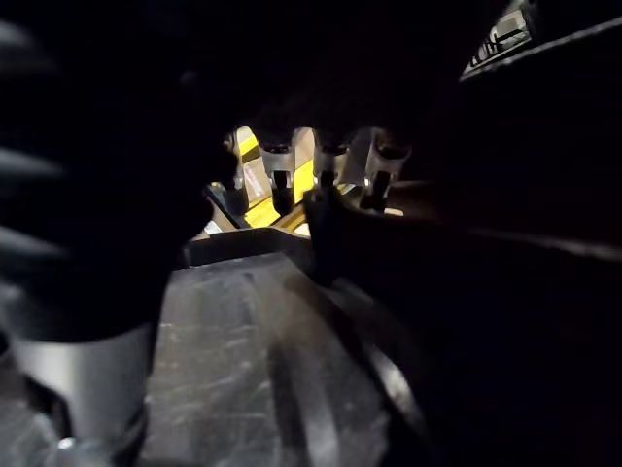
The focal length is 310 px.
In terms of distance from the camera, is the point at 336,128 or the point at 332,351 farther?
the point at 332,351

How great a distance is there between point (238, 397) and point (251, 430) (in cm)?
1.3

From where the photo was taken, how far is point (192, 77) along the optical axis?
4.9 cm

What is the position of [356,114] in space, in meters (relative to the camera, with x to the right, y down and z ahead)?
(0.015, -0.033, 0.078)

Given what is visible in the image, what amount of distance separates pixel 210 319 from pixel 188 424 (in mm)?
49

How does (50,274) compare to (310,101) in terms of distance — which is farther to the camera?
(310,101)

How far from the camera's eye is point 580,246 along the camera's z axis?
7.2 centimetres

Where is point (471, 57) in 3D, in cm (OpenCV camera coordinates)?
(3.7, -4.0, 6.5)

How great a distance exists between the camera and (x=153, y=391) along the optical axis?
108mm

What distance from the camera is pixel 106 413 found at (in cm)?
6.3

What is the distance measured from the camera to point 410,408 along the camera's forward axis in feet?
0.27

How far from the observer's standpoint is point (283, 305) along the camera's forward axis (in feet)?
0.45

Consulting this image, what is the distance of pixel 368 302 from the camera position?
105 mm

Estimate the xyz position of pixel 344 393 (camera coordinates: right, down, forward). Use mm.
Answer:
(15, 45, 94)

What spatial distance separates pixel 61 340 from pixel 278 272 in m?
0.11

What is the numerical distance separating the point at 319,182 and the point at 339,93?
7.2 centimetres

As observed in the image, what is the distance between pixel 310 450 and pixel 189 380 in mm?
51

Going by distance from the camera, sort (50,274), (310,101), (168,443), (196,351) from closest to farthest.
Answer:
(50,274)
(310,101)
(168,443)
(196,351)

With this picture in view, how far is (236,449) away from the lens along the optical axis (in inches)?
3.52

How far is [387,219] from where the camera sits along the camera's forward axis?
0.350 feet

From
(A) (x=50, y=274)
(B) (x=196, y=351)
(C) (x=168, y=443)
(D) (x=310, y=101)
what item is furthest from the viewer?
(B) (x=196, y=351)

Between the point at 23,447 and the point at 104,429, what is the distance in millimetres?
80
